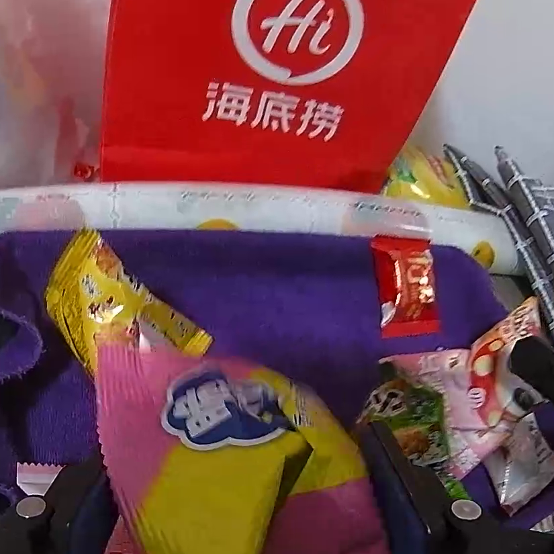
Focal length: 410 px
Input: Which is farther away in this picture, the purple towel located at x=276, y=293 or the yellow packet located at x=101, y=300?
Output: purple towel
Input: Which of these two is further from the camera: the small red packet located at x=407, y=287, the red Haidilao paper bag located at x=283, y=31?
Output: small red packet
